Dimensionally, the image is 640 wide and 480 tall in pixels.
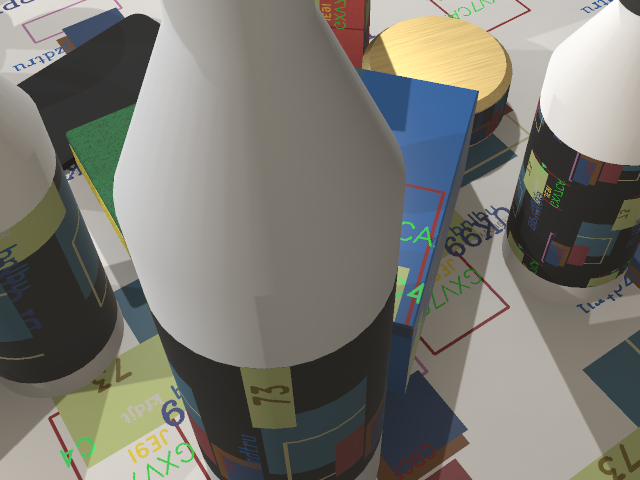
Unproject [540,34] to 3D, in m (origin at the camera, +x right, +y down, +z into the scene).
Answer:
(0.142, -0.132, 0.525)

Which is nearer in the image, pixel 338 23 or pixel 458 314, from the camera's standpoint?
pixel 458 314

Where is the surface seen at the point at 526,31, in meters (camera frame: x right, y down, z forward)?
(0.133, -0.135, 0.527)

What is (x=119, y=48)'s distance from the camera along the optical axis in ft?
1.69

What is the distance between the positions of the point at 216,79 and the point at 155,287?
0.211 feet

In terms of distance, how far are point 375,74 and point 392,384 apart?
0.514 feet

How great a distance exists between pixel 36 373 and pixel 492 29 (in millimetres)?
350

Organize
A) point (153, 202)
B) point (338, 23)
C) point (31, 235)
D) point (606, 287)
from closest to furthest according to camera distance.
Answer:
1. point (153, 202)
2. point (31, 235)
3. point (606, 287)
4. point (338, 23)

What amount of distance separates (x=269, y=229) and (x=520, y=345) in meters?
0.24

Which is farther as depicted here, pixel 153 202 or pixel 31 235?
pixel 31 235

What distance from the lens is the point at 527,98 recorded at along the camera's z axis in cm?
49.1

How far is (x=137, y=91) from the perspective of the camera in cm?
49.0

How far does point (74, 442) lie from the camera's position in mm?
367

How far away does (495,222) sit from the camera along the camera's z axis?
0.44 meters

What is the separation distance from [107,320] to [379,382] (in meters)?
0.16

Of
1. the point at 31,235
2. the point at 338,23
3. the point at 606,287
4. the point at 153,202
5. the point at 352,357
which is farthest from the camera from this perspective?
the point at 338,23

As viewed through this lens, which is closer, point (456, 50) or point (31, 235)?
point (31, 235)

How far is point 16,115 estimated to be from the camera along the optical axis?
28.1cm

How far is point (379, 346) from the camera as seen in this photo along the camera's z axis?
246mm

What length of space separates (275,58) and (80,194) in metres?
0.32

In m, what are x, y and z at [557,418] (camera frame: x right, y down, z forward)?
(0.107, 0.080, 0.368)

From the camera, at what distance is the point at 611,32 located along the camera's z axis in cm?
30.1

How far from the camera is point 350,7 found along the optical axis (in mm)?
445
